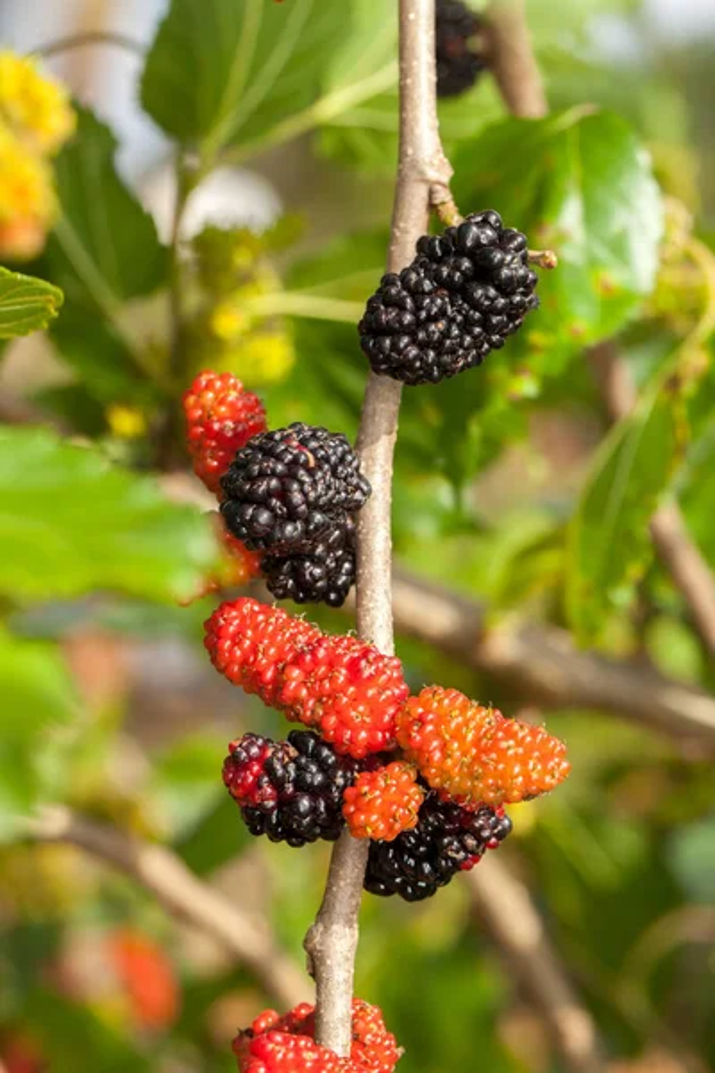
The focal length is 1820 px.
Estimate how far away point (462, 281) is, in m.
0.21
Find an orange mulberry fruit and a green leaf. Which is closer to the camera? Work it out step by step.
Orange mulberry fruit: at (478, 750), depth ≈ 19.5 cm
Green leaf: at (572, 220), depth ≈ 27.4 cm
Depths: 19.5 < 27.4
Answer: orange mulberry fruit
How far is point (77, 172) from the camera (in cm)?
32.3
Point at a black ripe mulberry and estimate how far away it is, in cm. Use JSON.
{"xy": [449, 303], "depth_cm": 21.6}
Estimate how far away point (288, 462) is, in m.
0.21
